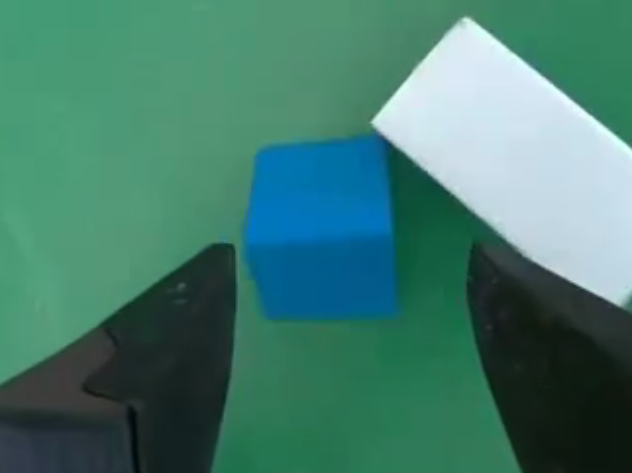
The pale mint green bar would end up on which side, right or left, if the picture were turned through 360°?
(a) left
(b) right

b

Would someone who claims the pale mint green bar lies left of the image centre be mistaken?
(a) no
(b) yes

b

